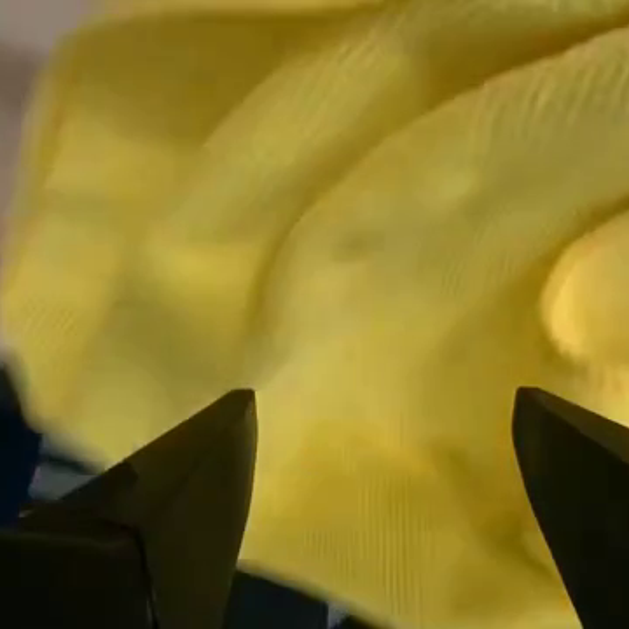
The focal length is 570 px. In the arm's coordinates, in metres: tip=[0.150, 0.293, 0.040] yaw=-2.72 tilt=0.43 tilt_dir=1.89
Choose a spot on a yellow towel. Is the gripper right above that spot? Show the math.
Yellow towel: at (470, 262)
Where the gripper would land: (392, 270)
Gap right in the picture ≈ 0.020 m
Gap up in the picture ≈ 0.000 m
Picture right, in the arm's axes = (cos(yaw), sin(yaw)) = (cos(-2.72), sin(-2.72)) = (-0.912, -0.409)
Picture up, in the arm's axes = (-sin(yaw), cos(yaw)) = (0.409, -0.912)
Move = gap right * picture right + gap up * picture up = 0.020 * (-0.912, -0.409) + 0.000 * (0.409, -0.912) = (-0.018, -0.008) m
New position = tip + move = (0.150, 0.293) + (-0.018, -0.008) = (0.132, 0.285) m
Distance to move = sqrt((-0.018)^2 + (-0.008)^2) = 0.01970 m
Lined up (within 0.02 m)? 0.01970 < 0.02, so yes
